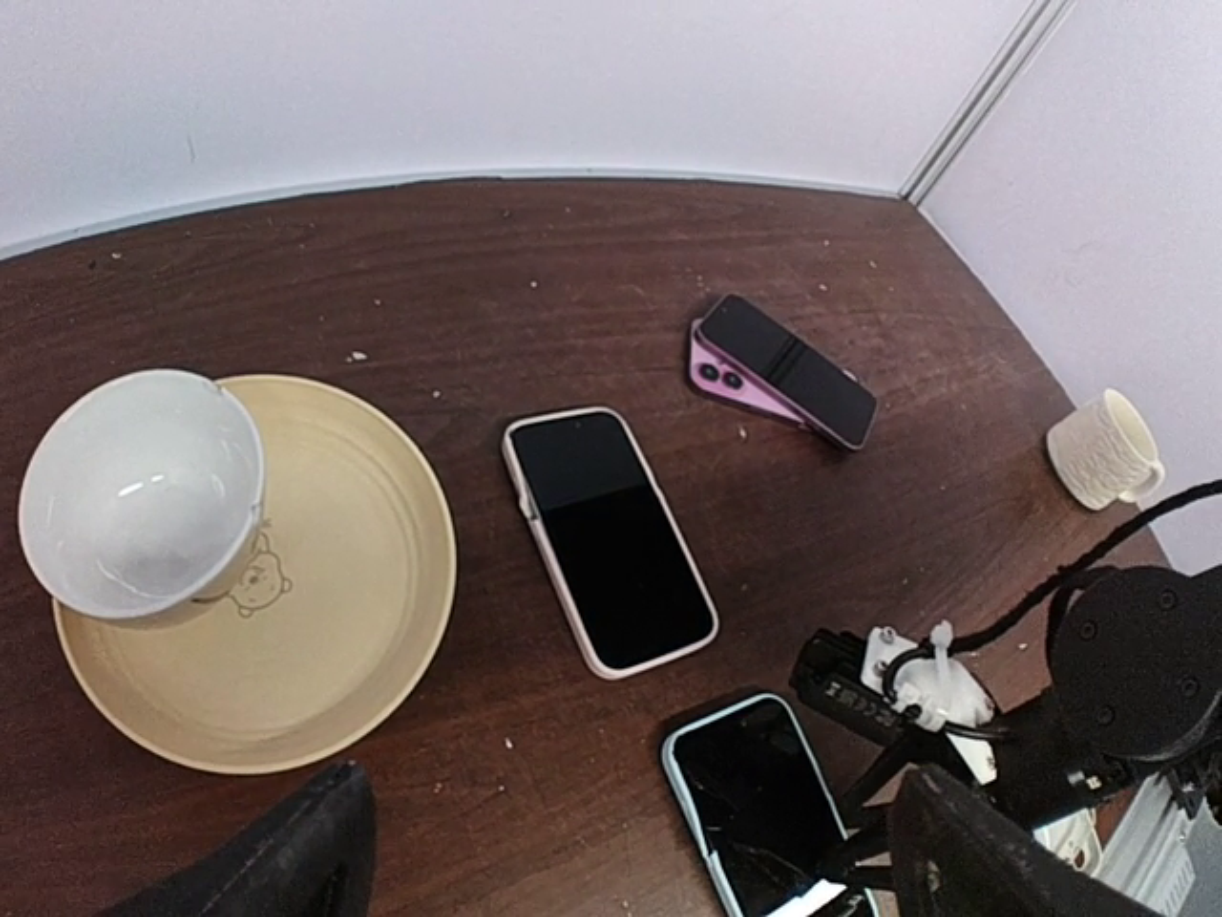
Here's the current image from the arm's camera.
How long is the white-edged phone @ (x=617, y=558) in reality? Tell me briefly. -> Roughly 15.2 centimetres.
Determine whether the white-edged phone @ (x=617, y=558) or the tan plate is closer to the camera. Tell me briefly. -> The tan plate, it seems.
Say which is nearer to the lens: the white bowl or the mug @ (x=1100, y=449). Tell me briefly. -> The white bowl is nearer the lens.
